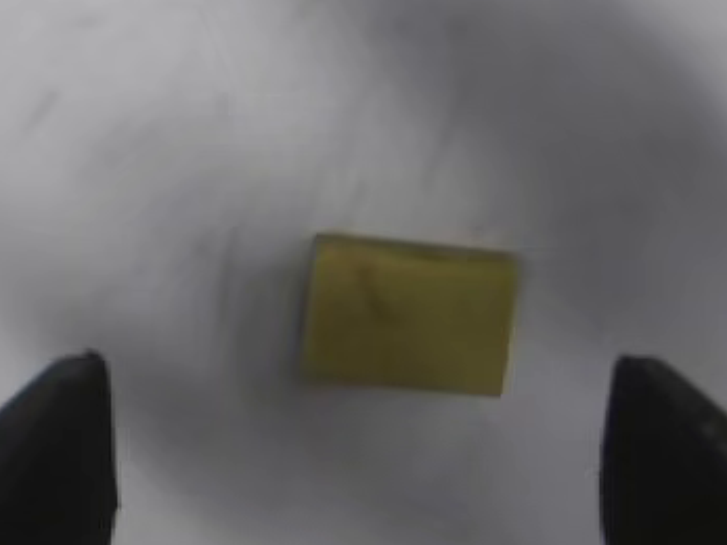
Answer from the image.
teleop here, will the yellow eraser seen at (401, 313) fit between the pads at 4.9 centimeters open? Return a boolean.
true
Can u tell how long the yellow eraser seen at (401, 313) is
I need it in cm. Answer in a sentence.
At full length, the yellow eraser seen at (401, 313) measures close to 3.2 centimeters.
